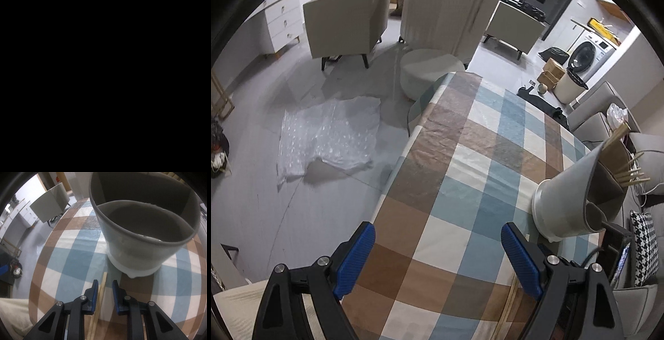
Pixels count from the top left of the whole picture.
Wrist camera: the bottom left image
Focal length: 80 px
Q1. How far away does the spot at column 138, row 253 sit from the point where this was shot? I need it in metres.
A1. 0.06 metres

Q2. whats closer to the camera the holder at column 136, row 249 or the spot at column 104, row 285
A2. the holder at column 136, row 249

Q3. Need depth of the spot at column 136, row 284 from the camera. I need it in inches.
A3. 5 inches

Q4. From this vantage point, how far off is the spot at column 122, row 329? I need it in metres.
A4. 0.10 metres

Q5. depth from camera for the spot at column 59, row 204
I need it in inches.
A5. 24 inches

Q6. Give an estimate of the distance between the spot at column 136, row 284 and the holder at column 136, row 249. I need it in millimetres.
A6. 91 millimetres

